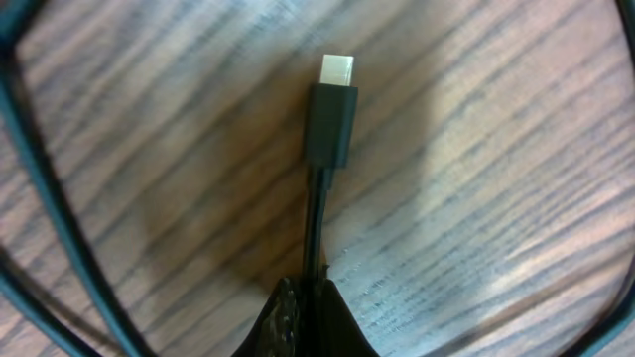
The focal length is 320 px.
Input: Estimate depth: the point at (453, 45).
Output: Approximately 8.3 cm
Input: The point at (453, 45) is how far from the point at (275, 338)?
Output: Approximately 8.1 cm
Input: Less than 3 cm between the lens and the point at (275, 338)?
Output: No
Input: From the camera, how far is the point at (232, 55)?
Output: Approximately 8.1 cm
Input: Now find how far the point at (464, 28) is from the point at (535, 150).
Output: Approximately 4.1 cm
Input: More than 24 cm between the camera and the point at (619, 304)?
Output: No
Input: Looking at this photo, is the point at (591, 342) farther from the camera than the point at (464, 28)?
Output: Yes
